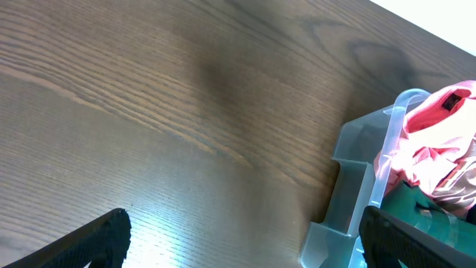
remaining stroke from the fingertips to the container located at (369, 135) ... 22.0 centimetres
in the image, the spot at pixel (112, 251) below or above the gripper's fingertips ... below
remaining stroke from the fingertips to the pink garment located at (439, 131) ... 15.0 centimetres
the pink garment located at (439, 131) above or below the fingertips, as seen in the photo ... above
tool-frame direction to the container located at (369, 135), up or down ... down
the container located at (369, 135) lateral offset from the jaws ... right: 17.5 centimetres
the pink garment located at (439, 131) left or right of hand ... right
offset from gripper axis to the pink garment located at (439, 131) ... right: 20.4 centimetres, down: 3.2 centimetres
